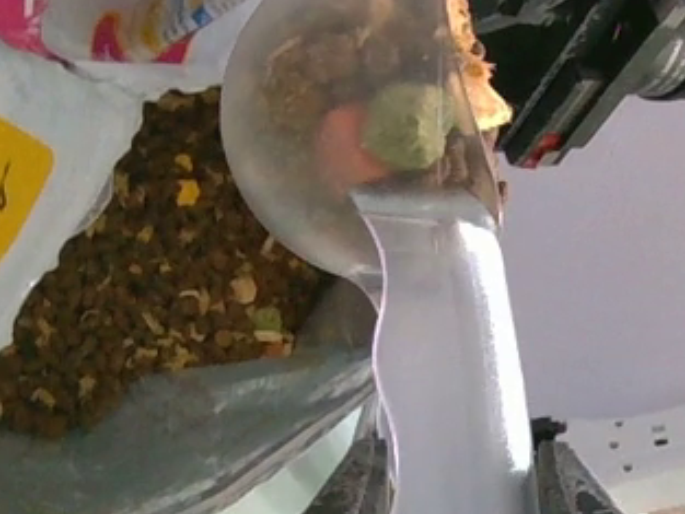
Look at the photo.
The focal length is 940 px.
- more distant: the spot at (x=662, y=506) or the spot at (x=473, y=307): spot at (x=662, y=506)
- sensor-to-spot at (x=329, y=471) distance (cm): 63.9
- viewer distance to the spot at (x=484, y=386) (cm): 13.5
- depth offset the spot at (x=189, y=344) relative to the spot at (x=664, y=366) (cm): -56.9
